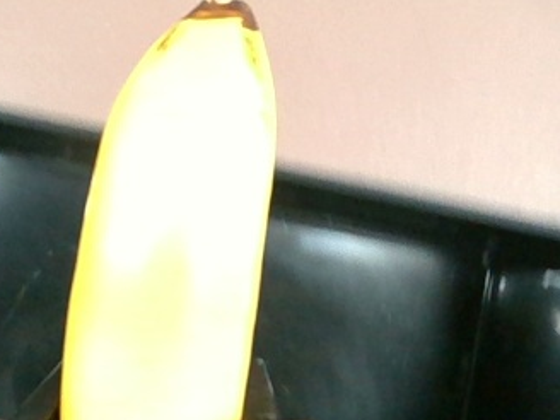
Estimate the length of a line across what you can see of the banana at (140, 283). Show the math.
Actual span ~ 3.6 cm
Edges: (73, 276), (259, 296)
Span in pixels = sqrt((259 - 73)**2 + (296 - 276)**2) = 187 px
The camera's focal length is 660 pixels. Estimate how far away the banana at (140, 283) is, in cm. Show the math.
Depth = focal length * actual span / span in pixels = 660 * 3.6 / 187 = 12.7 cm
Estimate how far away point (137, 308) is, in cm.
12.0
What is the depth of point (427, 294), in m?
0.330
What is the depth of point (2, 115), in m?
0.242
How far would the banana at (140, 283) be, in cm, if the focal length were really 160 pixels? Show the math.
Depth = focal length * actual span / span in pixels = 160 * 3.6 / 187 = 3.1 cm
